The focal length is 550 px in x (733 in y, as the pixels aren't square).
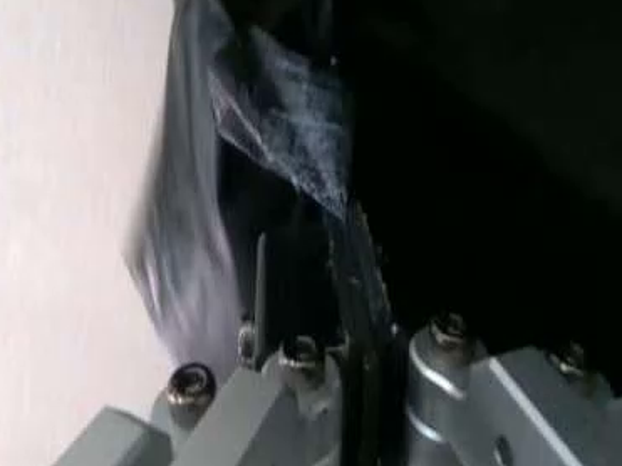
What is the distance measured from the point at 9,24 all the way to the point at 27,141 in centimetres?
5.3

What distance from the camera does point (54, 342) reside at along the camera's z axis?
0.38 m

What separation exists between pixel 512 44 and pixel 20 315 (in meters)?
0.35

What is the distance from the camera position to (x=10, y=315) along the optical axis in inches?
14.71

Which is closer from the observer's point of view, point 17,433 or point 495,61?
point 495,61

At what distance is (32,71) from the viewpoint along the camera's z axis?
258mm

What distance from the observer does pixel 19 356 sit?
39.6cm

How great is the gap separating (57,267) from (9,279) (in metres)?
0.05

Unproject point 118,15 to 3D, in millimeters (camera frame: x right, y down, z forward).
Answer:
(-85, -71, 230)

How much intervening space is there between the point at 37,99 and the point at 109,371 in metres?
0.16

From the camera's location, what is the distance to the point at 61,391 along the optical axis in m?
0.41

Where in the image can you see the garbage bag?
(272, 116)

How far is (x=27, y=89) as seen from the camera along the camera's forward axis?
0.870 feet

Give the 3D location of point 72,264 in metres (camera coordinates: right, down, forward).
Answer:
(-0.147, 0.014, 0.326)

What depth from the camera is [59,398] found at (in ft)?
1.35

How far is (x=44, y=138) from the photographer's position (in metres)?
0.28
